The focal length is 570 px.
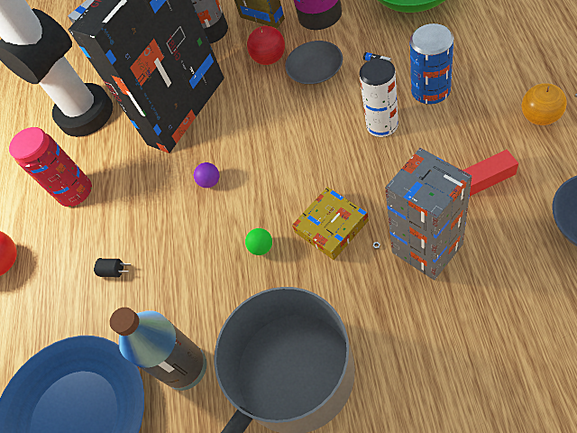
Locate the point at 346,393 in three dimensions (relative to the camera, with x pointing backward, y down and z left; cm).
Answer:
(-73.0, 22.6, -7.4)

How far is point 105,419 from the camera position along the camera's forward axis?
0.802m

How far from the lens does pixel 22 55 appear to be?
0.919 metres

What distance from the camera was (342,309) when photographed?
0.816 metres

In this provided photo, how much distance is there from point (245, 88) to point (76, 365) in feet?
1.833

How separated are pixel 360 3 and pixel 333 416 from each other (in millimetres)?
783

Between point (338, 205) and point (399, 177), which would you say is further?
point (338, 205)

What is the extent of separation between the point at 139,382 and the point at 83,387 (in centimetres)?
9.6

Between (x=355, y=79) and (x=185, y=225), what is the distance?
0.398 metres

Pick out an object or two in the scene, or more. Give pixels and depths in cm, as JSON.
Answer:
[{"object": "box", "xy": [427, 212], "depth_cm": 66.1}, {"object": "ball", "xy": [259, 242], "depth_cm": 85.4}, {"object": "block", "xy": [491, 170], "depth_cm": 84.4}]

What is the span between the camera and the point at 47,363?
0.852 metres

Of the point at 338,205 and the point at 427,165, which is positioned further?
the point at 338,205

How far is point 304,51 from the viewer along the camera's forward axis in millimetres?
1070

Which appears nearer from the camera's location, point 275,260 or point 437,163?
point 437,163

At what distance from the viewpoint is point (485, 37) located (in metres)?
1.013

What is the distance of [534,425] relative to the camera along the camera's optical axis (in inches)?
27.27

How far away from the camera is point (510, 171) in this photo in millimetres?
853

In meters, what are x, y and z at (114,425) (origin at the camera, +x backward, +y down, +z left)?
(-0.796, 0.289, 0.241)
